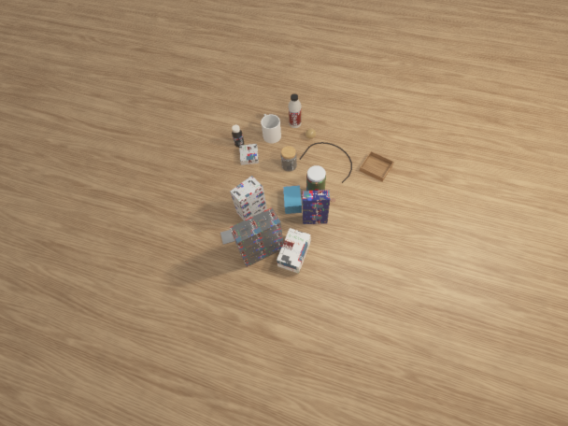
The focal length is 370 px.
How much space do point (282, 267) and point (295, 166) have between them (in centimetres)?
42.0

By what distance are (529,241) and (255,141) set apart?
1082 millimetres

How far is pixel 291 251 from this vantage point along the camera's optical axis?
4.122ft

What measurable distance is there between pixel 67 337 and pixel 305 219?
2.909 ft

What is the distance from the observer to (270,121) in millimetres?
1555

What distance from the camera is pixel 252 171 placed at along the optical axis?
4.917 feet

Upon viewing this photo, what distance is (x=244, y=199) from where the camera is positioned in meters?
1.251

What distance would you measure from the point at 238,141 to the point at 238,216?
1.089 ft

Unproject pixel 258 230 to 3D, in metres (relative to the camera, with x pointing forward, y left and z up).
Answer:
(1.138, 0.079, -0.053)

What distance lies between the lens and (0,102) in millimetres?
1770

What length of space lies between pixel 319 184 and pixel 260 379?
0.659 meters

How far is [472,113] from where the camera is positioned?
1585 millimetres

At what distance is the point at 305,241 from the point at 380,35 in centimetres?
121.5

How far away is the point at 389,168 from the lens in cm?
144.2

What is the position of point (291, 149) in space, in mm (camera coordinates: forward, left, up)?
(1421, -30, 241)

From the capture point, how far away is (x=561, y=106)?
1579mm

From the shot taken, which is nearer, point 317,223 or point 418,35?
point 317,223

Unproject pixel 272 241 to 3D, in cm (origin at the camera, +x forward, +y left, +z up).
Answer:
(123.1, 3.9, -9.4)

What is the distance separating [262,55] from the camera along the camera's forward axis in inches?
72.11

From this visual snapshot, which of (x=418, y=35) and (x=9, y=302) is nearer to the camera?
(x=9, y=302)

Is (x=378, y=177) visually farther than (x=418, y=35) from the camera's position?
No
